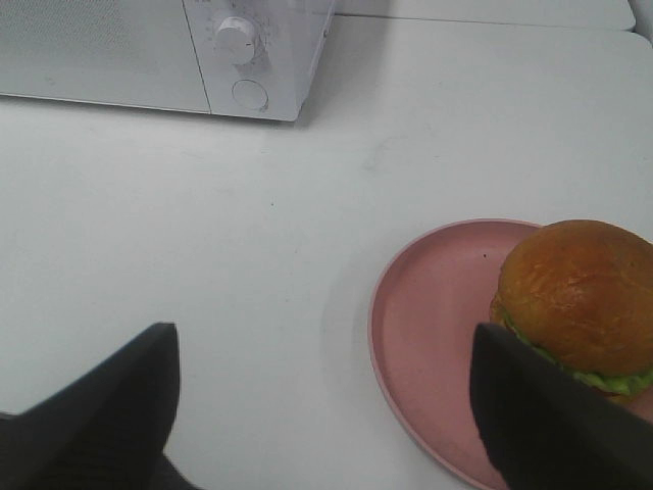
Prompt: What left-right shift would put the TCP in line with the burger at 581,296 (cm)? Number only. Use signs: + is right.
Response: 14.7

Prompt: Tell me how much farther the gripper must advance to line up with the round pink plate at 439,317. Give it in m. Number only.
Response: 0.239

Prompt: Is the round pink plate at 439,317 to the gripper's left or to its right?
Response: right

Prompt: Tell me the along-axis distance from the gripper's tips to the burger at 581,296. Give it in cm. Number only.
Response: 15.4

